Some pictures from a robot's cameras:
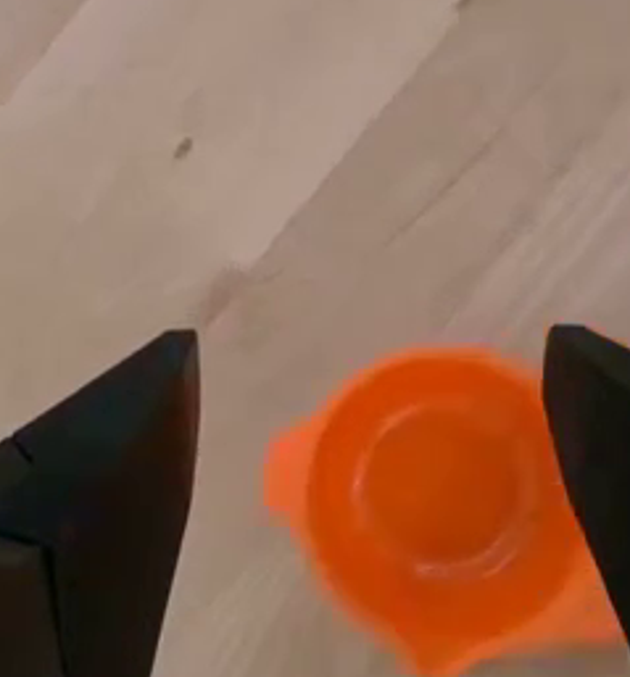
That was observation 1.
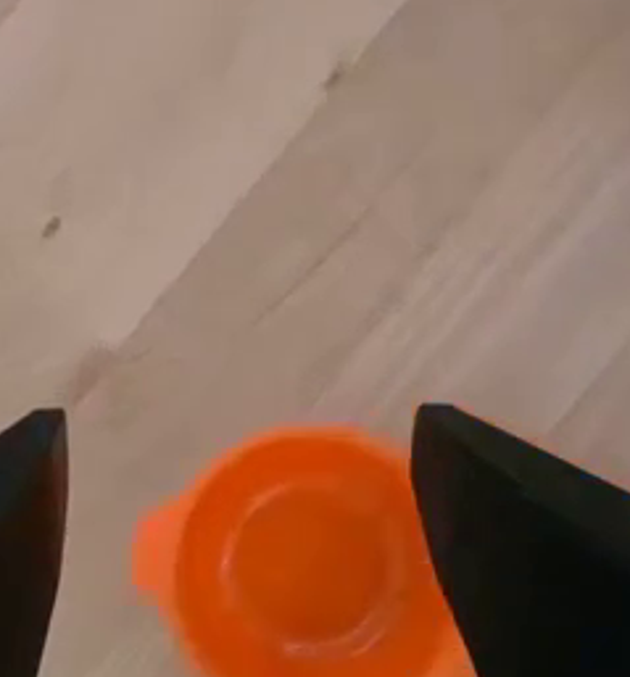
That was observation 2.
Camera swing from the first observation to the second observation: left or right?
right
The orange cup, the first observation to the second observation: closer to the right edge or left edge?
left edge
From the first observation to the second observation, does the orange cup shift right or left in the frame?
left
